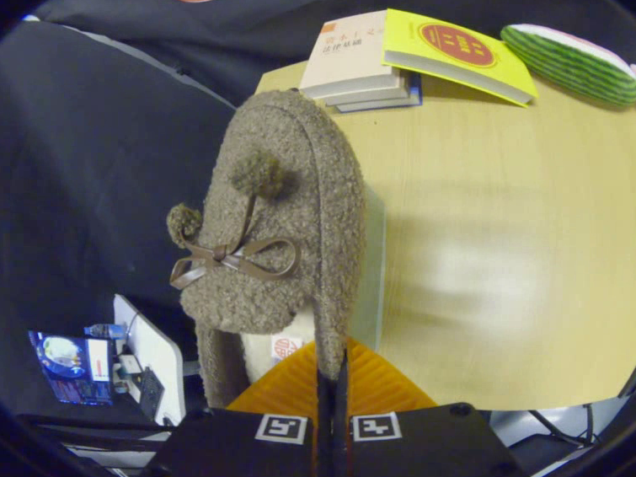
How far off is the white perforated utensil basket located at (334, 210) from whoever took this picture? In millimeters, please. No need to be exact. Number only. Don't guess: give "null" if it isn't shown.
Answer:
null
Where in the image can you see a smooth wooden table? Don't guess: give "null" if it isn't shown.
Answer:
(538, 259)
What depth does the camera see the spot at (486, 262) at? In millimeters, please. No need to be exact. Number only.
Answer:
327
